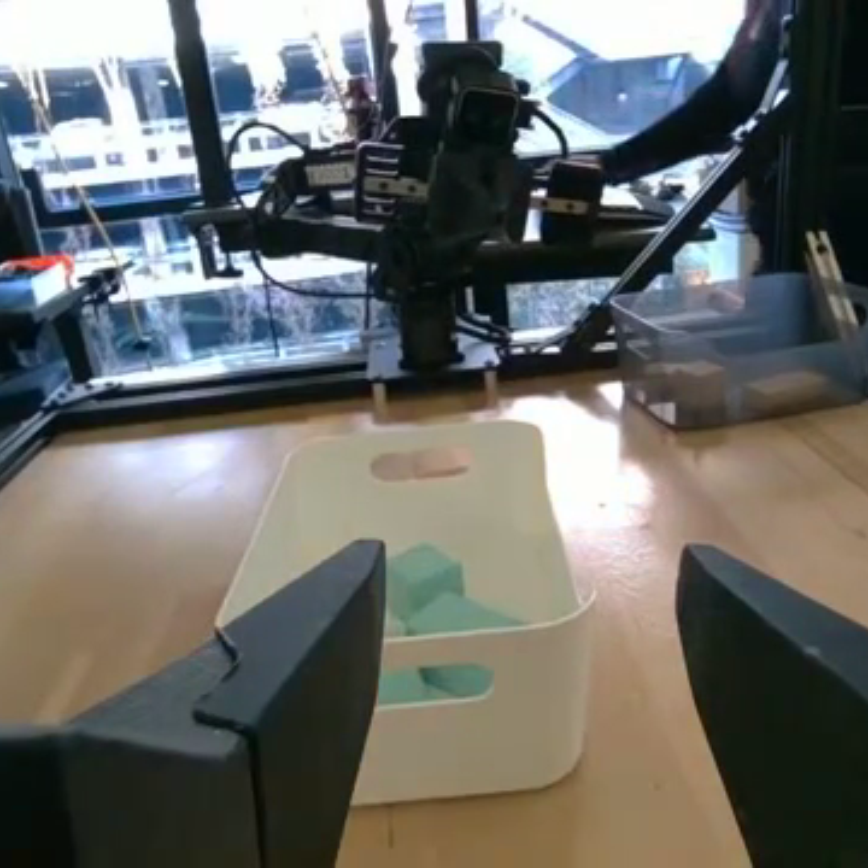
Is the block at (420, 570) less than 20 centimetres from the gripper's fingertips? -> no
